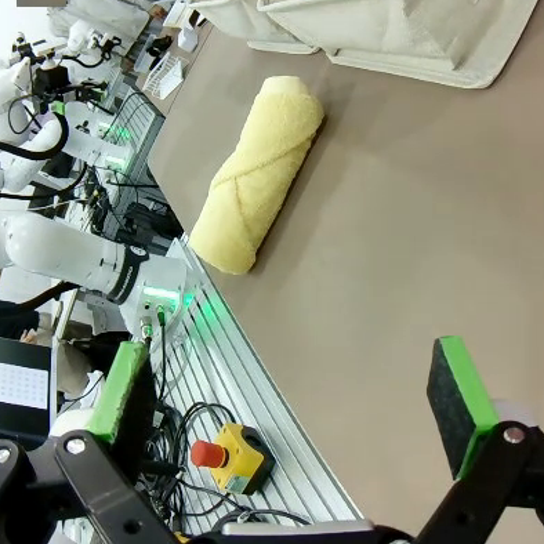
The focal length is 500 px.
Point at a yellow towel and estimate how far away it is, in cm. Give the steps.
Position in the image: (249, 189)
Edges: (212, 264), (301, 82)
Size in the image = √((301 − 212)² + (264 − 82)²) = 203 px
Real size ≈ 21.8 cm
Depth = focal length × real size ÷ size in the image = 500 × 21.8 ÷ 203 = 53.7 cm
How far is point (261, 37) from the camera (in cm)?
72.9
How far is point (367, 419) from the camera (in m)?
0.358
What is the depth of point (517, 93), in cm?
34.7
